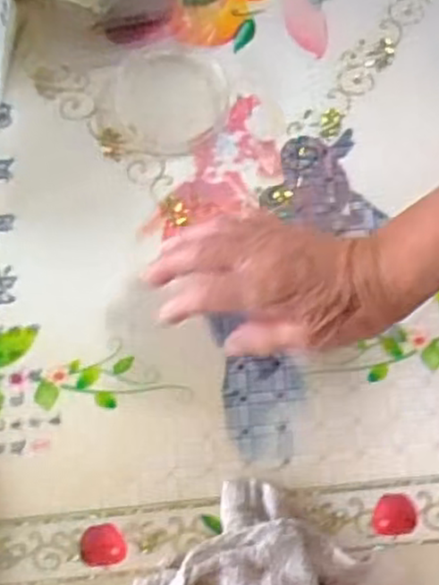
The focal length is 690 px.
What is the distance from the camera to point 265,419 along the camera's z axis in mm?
456

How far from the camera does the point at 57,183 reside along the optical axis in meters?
0.539

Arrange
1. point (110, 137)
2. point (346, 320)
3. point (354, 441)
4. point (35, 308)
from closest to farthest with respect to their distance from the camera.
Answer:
point (346, 320) < point (354, 441) < point (35, 308) < point (110, 137)

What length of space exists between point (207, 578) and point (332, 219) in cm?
26.7

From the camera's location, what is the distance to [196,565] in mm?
397

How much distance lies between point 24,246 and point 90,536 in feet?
0.695

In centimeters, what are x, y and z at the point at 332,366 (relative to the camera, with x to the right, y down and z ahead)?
(7.7, 5.1, 46.8)

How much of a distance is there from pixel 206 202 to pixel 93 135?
101 mm

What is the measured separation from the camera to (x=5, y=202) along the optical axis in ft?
1.744

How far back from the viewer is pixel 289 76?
0.564m

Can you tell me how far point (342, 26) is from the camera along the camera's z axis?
579 millimetres

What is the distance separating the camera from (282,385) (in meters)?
0.465

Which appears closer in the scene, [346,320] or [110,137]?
[346,320]

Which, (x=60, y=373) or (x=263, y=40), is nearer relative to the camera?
(x=60, y=373)

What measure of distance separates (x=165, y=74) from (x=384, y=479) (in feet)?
1.115

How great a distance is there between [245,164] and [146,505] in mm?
259

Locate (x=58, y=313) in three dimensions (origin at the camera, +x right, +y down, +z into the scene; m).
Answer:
(-0.111, 0.017, 0.494)

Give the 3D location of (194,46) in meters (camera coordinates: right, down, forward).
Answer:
(-0.017, -0.182, 0.575)

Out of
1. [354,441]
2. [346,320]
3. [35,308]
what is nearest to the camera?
[346,320]

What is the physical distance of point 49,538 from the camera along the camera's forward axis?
0.431 metres

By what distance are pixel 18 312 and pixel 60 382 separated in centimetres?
6.0

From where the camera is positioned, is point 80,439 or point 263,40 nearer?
point 80,439

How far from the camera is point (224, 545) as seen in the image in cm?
40.4
